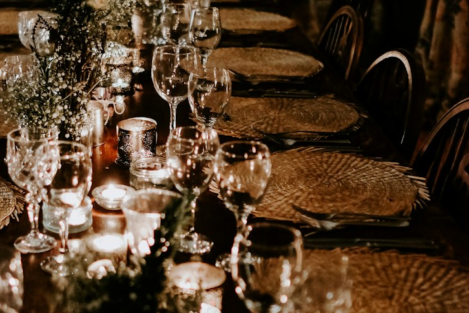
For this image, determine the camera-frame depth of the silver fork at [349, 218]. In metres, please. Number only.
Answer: 2.09
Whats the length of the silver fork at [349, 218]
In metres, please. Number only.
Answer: 0.18
